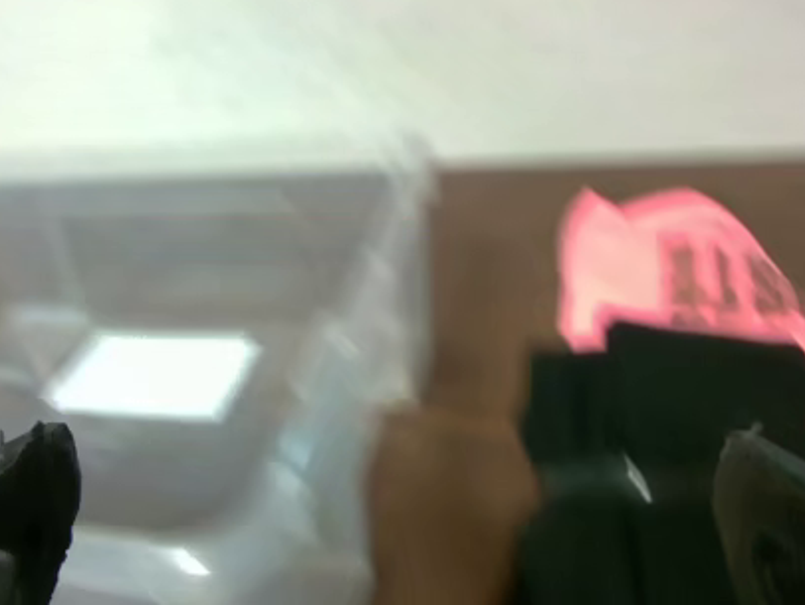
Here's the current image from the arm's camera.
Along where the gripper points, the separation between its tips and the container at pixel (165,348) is 31.1 cm.
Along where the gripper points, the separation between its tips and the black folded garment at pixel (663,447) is 13.9 cm.
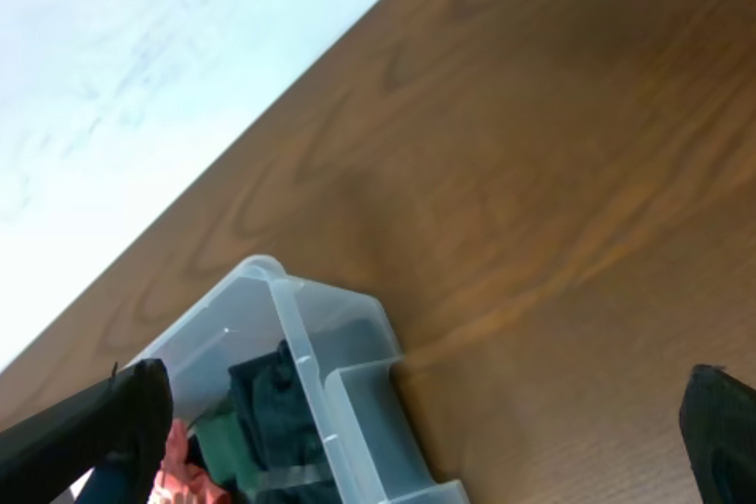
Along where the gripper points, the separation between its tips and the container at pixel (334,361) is 21.4 cm.
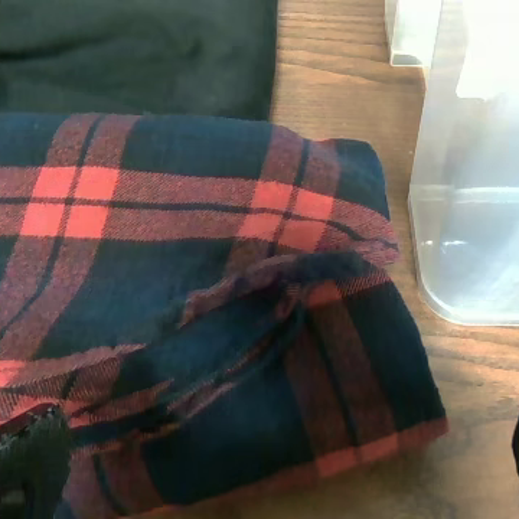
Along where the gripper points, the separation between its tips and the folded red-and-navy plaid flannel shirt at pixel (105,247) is 8.0 cm.
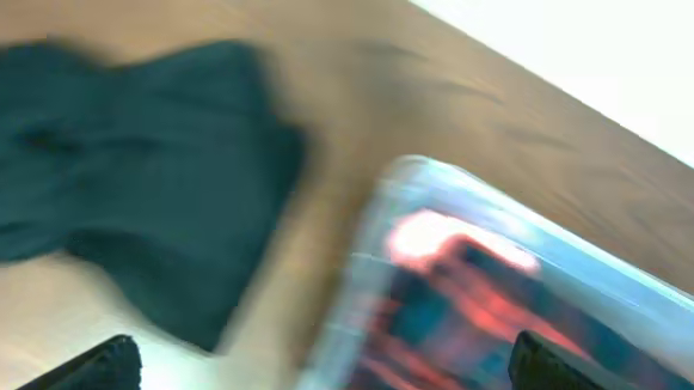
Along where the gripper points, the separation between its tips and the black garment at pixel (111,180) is 22.0 cm.
